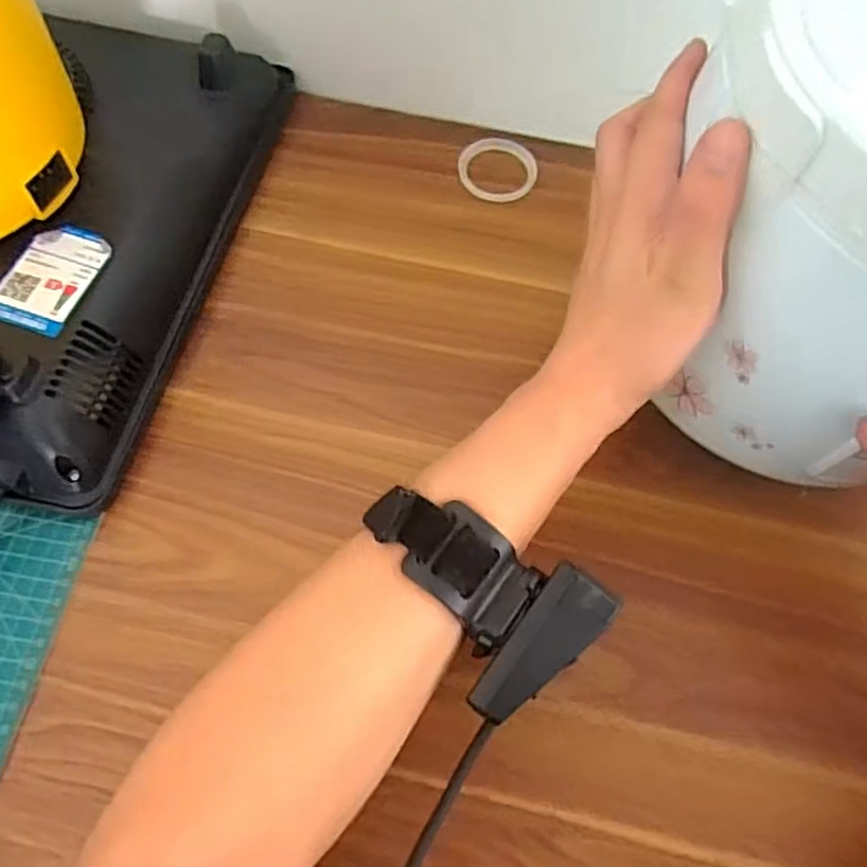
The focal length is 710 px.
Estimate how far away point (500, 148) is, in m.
0.498
